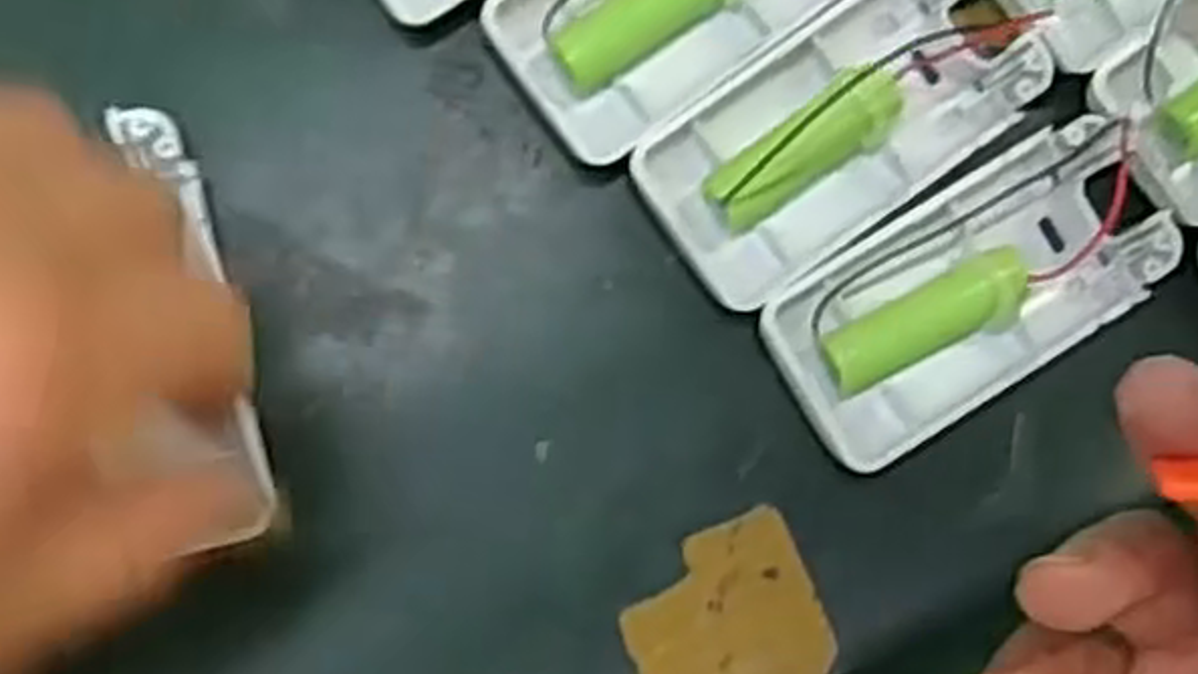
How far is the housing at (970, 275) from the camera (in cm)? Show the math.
Endpoints: (817, 438), (1164, 212)
True size ≈ 9.4 cm
Size in the image = √((1164 − 817)² + (438 − 212)²) = 414 px
Focal length ≈ 1490 px
Distance = focal length × true size / size in the image = 1490 × 9.4 / 414 = 33.8 cm
